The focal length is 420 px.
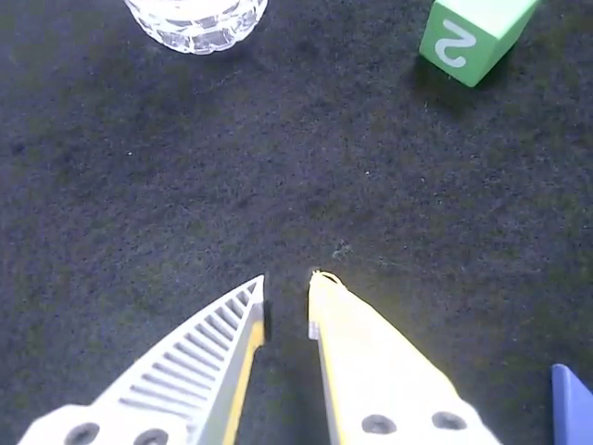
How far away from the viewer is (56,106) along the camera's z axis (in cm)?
17.3

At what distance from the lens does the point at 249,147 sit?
164mm

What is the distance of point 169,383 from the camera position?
8.5cm

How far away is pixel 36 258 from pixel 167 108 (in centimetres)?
7.5

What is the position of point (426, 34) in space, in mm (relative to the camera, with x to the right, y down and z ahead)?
(53, -69, 161)

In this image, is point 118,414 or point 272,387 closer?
point 118,414

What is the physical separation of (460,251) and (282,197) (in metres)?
0.067

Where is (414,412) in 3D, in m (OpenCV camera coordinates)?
(0.023, 0.035, 0.075)

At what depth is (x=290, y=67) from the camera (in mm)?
173

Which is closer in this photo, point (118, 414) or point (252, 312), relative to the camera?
point (118, 414)

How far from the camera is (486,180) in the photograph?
15.6cm

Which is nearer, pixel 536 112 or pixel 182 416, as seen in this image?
pixel 182 416

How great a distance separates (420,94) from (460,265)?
6.8cm

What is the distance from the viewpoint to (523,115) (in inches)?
6.37

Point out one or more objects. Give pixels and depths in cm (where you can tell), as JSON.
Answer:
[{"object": "green numbered die", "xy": [473, 33], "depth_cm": 14.5}, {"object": "clear ribbed glass dish", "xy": [196, 16]}]

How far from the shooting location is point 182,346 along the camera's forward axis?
0.316 ft

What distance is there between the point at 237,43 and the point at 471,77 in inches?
3.71

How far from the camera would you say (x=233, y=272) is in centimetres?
15.1
